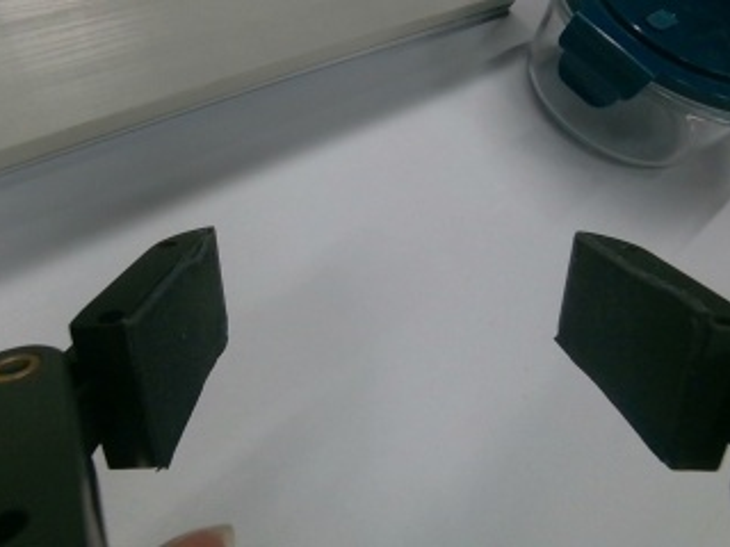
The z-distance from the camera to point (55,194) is 8 in.
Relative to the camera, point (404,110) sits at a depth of 11 in.
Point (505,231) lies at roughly 10 in from the camera.
